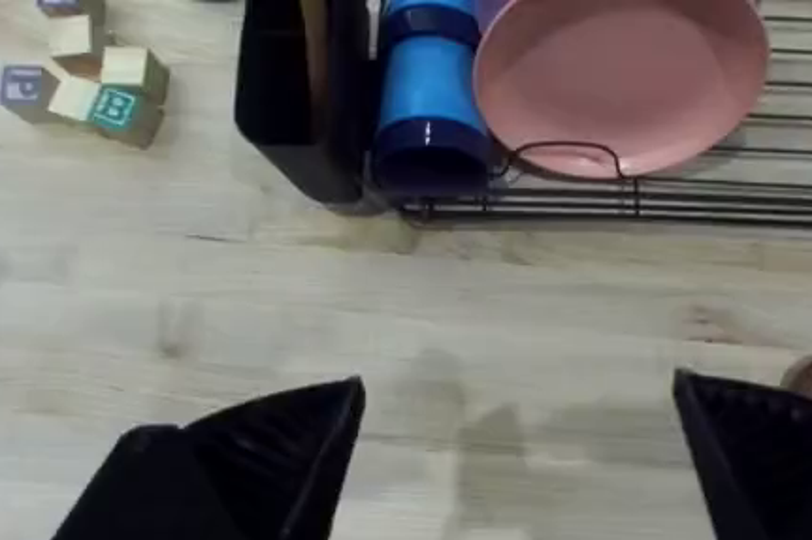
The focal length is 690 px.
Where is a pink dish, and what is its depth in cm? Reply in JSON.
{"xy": [628, 76], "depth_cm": 43.3}
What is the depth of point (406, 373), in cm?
48.6
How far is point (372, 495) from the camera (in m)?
0.470
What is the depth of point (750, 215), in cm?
51.3
